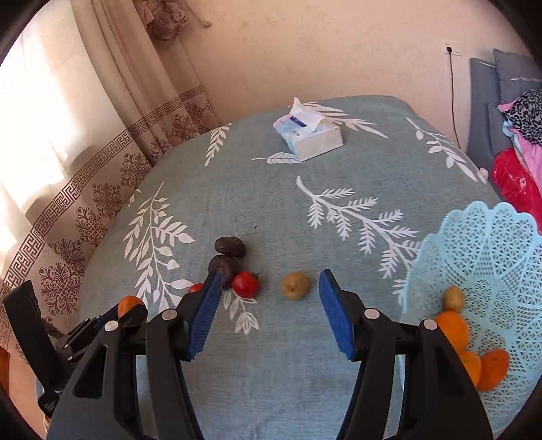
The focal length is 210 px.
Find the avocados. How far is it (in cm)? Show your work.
Location: (230, 246)
Endpoints: (214, 247), (245, 247)
Apparent size = 245 - 214 = 31 px
Actual size ≈ 3.8 cm
Distance = focal length * actual size / apparent size = 210 * 3.8 / 31 = 25.7 cm
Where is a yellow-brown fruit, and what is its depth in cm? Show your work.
Location: (294, 285)
Endpoints: (282, 292), (309, 279)
Apparent size = sqrt((309 - 282)^2 + (292 - 279)^2) = 30 px
Actual size ≈ 3.0 cm
Distance = focal length * actual size / apparent size = 210 * 3.0 / 30 = 21.0 cm
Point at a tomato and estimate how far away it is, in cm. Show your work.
Location: (246, 284)
Endpoints: (233, 278), (259, 291)
Apparent size = sqrt((259 - 233)^2 + (291 - 278)^2) = 29 px
Actual size ≈ 3.1 cm
Distance = focal length * actual size / apparent size = 210 * 3.1 / 29 = 22.4 cm
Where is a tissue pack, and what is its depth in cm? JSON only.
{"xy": [307, 134], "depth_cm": 32.8}
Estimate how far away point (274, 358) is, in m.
0.17
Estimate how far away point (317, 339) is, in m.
0.17
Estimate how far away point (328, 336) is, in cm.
16.8
